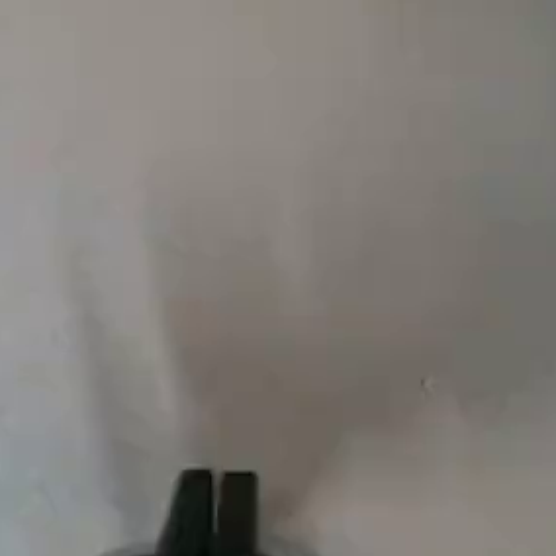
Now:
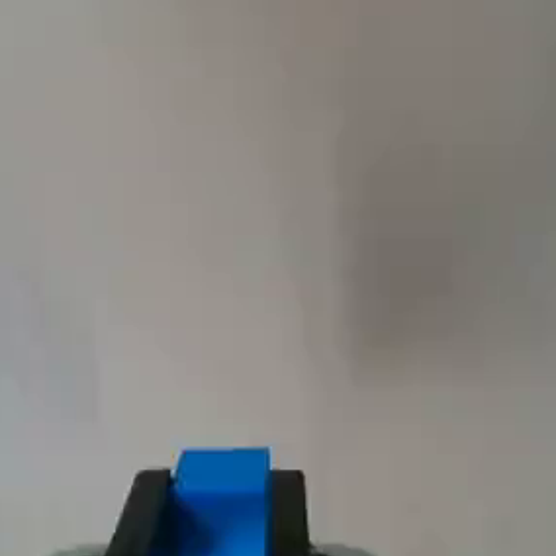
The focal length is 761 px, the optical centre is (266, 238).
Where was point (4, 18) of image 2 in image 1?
out of view
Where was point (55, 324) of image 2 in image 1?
out of view
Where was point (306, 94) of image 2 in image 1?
out of view
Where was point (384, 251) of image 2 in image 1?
out of view
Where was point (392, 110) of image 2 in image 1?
out of view
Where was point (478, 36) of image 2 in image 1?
out of view
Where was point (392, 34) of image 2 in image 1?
out of view
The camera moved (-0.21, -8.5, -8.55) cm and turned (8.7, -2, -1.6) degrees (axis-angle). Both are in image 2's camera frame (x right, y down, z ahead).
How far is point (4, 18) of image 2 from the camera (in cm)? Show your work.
Match in image 1: out of view, so can't triangulate
Estimated depth ≈ 25.3 cm
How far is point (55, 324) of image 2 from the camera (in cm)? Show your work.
Match in image 1: out of view, so can't triangulate
Estimated depth ≈ 25.1 cm
